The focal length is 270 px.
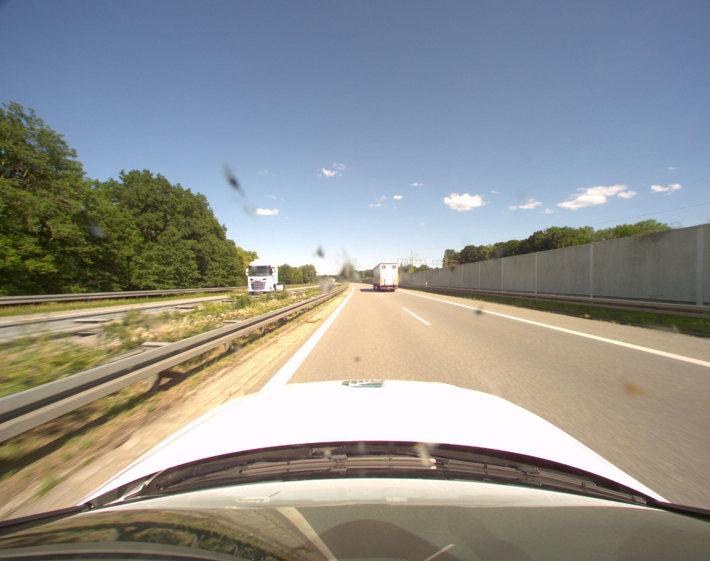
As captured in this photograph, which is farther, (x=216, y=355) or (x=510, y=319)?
(x=510, y=319)

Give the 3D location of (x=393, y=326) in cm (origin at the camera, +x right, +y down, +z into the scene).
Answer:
(114, 159, 908)

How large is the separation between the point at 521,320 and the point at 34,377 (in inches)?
462

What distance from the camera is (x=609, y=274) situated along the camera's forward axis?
38.8 ft

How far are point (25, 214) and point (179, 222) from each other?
2134 cm

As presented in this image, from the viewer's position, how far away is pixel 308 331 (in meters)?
8.39

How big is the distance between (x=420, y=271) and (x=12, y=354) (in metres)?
47.6

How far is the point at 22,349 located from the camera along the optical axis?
2574 millimetres

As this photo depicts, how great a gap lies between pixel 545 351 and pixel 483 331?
2.24 metres

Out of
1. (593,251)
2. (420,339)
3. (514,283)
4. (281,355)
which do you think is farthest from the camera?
(514,283)

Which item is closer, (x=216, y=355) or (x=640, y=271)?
(x=216, y=355)

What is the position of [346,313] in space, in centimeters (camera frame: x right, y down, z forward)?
(-68, 166, 1297)

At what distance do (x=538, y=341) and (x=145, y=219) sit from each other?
59901 mm

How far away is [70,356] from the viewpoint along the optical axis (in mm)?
2560

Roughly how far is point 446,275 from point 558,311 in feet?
73.1

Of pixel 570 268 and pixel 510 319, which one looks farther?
pixel 570 268

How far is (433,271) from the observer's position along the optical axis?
39.8 meters

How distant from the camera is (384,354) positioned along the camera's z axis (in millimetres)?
5516

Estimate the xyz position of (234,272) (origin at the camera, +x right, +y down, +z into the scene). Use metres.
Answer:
(-27.50, -1.30, 58.22)

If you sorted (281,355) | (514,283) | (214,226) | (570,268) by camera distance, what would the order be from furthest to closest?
(214,226) > (514,283) > (570,268) > (281,355)

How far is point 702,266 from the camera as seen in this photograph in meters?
8.59

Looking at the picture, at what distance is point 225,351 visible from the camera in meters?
5.36

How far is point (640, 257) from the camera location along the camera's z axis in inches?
415
